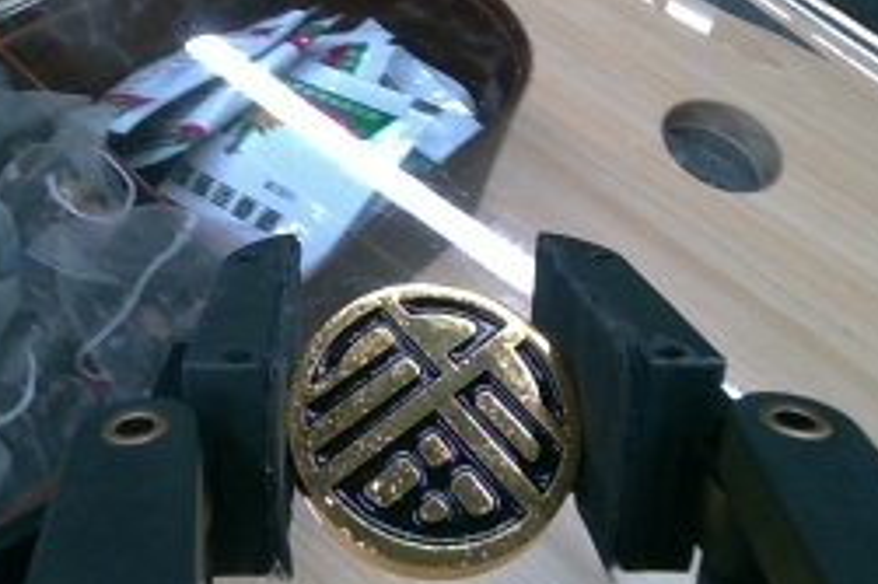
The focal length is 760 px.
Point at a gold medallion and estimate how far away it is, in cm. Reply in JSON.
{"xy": [432, 407], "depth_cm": 8.5}
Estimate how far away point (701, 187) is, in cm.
29.6
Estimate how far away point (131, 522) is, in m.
0.056
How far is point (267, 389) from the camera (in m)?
0.072
